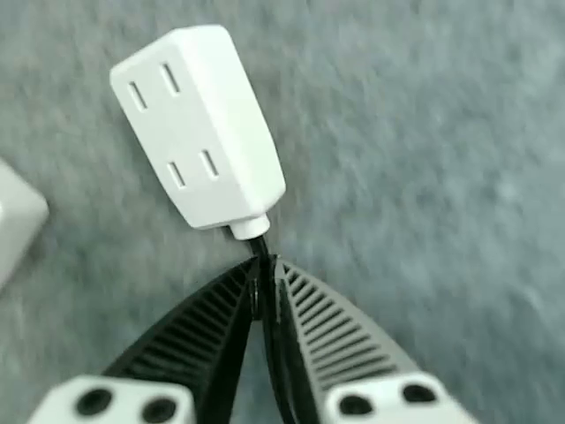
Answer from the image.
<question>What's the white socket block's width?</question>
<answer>Around 3.8 cm.</answer>
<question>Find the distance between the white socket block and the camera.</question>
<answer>Around 11.4 cm.</answer>
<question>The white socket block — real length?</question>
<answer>Around 6.3 cm.</answer>
